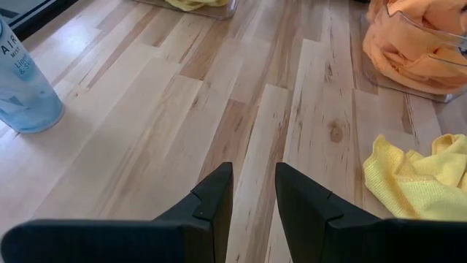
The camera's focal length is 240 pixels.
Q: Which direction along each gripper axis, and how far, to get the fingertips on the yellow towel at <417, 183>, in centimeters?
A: right 16.7cm, down 6.8cm, forward 10.2cm
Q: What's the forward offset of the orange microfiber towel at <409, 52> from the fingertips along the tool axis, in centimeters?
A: 27.0cm
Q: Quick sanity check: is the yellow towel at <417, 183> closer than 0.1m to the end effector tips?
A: no
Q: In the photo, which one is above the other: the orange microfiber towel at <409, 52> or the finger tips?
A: the orange microfiber towel at <409, 52>
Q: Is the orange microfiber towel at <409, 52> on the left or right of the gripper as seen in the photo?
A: right
